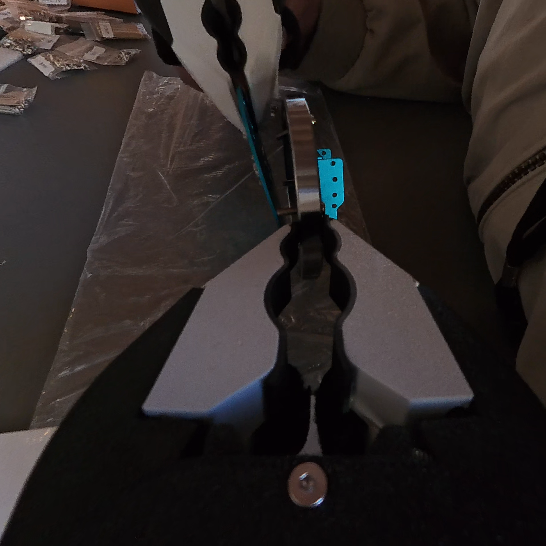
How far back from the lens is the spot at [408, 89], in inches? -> roughly 12.2 inches
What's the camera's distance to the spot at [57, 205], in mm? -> roughly 232 millimetres
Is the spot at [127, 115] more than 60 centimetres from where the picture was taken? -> no
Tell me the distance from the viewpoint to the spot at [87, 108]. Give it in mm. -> roughly 292 millimetres
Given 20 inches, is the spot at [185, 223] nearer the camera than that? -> yes
